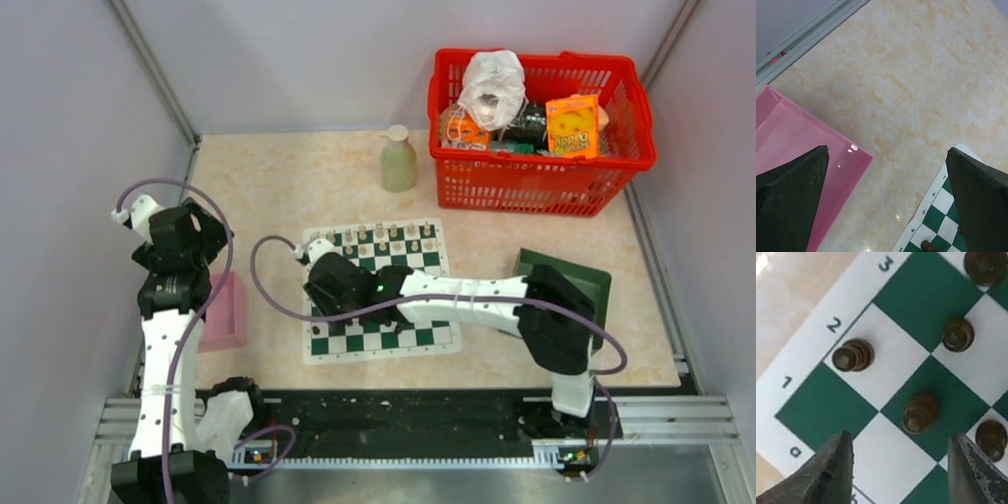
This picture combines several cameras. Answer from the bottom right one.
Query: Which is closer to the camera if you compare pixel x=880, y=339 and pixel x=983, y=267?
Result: pixel x=983, y=267
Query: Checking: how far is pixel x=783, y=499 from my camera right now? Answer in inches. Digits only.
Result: 3.7
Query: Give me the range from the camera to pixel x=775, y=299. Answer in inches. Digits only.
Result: 9.6
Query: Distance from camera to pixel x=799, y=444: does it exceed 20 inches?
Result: no
